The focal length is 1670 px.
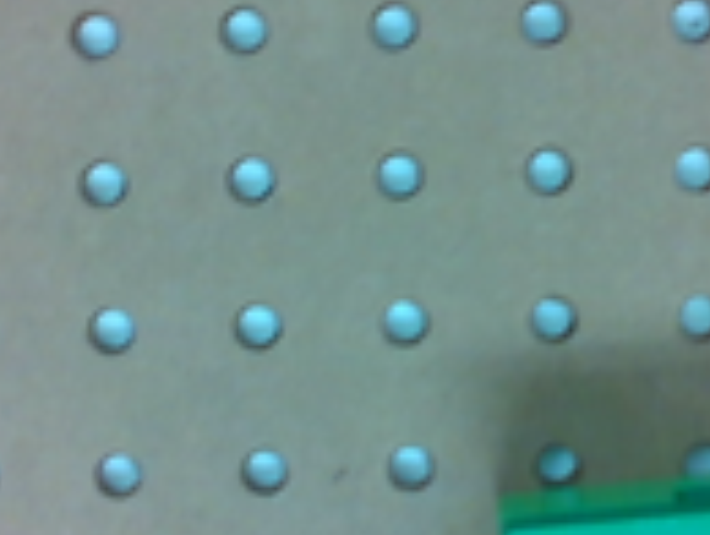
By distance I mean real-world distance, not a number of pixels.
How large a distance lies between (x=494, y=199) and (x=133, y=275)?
0.206 ft

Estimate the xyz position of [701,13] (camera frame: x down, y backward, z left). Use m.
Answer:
(-0.043, -0.281, -0.058)

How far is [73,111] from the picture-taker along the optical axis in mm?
286

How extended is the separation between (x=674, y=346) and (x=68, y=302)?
104mm

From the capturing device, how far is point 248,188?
287 mm

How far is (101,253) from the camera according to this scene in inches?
11.32

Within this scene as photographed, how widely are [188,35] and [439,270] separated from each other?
2.29 inches

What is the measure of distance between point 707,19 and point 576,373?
0.064 metres

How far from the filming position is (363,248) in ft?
0.934

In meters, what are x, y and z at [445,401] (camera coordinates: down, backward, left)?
(0.023, -0.286, -0.015)

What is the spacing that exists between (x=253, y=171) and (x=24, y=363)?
0.051 m

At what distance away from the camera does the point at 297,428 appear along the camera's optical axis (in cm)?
28.8

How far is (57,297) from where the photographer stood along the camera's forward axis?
0.288 meters

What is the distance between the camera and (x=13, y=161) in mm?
287

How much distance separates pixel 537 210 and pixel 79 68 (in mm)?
81

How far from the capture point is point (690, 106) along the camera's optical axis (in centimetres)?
28.0

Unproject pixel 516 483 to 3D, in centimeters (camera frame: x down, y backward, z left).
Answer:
(3.7, -28.6, -2.8)

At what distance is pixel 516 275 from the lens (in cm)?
28.3
